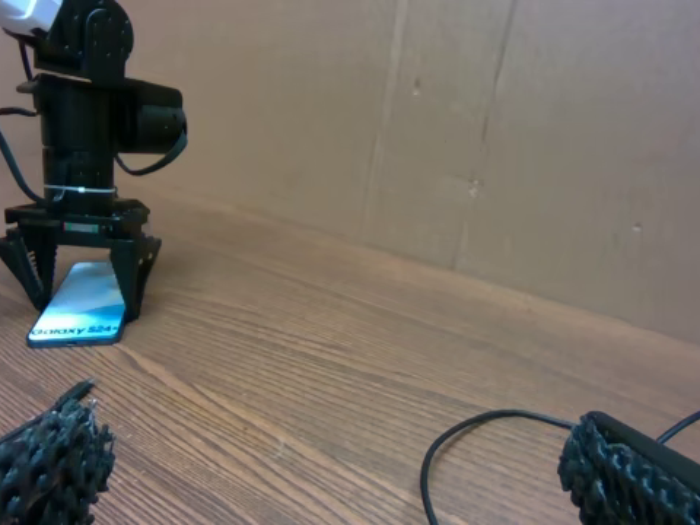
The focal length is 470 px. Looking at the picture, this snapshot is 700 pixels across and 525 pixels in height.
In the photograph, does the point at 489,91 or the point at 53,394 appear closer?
the point at 53,394

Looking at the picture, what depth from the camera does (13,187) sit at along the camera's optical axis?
780 millimetres

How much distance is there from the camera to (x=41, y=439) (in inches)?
2.98

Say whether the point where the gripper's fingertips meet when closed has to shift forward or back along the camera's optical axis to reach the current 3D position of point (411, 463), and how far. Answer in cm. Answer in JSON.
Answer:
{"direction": "forward", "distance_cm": 24.0}

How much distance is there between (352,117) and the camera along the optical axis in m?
0.659

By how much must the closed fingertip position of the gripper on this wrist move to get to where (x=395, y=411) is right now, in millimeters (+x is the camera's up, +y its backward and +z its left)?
(-86, -287, -38)

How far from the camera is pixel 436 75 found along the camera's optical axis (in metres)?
0.589

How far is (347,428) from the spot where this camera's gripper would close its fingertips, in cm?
28.0

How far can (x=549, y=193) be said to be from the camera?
0.566 meters

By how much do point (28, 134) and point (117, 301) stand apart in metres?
0.690

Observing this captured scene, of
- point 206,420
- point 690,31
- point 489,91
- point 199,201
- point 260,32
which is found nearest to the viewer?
point 206,420

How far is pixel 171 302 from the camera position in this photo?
0.497 metres

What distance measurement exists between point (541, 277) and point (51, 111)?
551 millimetres

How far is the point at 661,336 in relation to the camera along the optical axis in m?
0.541

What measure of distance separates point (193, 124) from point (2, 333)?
0.483m

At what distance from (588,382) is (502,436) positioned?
132 mm

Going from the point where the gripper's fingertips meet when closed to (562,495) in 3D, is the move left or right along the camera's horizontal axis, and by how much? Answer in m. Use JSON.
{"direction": "right", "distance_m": 0.147}

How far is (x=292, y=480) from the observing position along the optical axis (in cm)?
31.2

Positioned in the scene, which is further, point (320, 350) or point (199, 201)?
point (199, 201)

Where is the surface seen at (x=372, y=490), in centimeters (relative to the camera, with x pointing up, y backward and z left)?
(-15.0, -31.1, -1.5)

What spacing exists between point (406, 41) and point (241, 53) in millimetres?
267

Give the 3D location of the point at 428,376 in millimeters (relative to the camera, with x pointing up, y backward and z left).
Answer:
(-103, -427, -70)

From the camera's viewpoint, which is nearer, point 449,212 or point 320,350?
point 320,350

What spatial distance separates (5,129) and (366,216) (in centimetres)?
74.6

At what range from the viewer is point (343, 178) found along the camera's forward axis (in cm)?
69.1

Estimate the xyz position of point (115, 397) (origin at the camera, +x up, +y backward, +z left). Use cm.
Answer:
(-10.4, -36.3, 18.1)

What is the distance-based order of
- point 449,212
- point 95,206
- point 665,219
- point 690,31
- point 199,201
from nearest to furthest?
point 95,206, point 690,31, point 665,219, point 449,212, point 199,201
